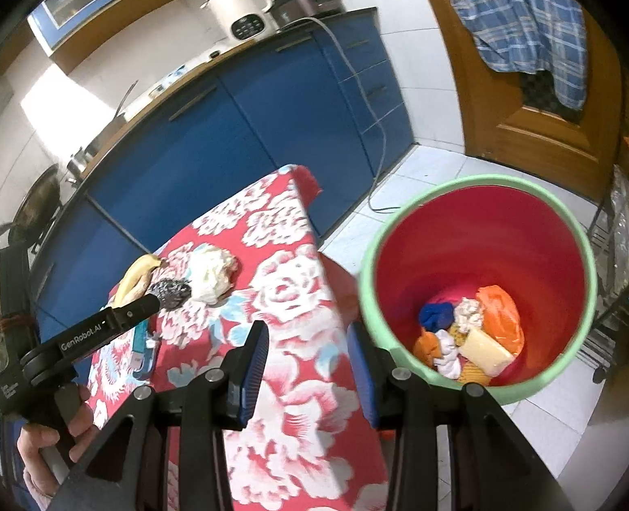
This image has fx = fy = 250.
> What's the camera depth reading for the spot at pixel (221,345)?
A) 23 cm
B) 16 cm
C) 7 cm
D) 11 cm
A
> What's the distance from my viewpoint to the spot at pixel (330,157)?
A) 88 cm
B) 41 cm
A
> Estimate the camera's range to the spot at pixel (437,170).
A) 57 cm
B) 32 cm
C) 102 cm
C
